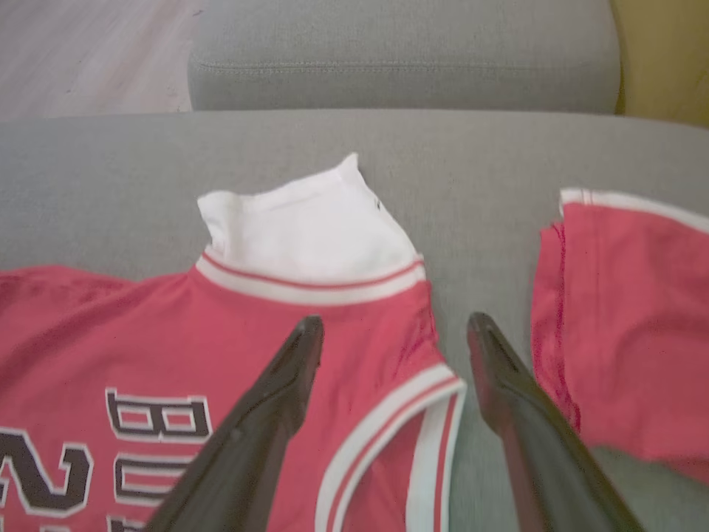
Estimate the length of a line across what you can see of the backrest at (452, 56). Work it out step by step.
Actual span ≈ 54.2 cm
Endpoints: (190, 56), (619, 56)
Apparent span = 619 − 190 = 429 px
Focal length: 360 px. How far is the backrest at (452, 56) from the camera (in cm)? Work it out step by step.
Depth = focal length × actual span ÷ apparent span = 360 × 54.2 ÷ 429 = 45.5 cm
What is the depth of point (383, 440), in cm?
19.5
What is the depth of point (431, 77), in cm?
42.1
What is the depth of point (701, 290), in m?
0.199
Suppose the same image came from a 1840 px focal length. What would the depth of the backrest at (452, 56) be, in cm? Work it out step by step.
Depth = focal length × actual span ÷ apparent span = 1840 × 54.2 ÷ 429 = 232.5 cm
